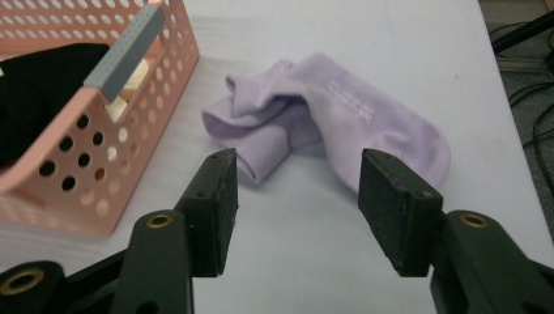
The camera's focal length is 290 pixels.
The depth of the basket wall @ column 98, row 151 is 0.165 m.
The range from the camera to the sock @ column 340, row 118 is 0.210 m.
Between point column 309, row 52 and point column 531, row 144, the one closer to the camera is point column 309, row 52.
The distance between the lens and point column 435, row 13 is 0.276 m.
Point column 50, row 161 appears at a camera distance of 0.140 m.
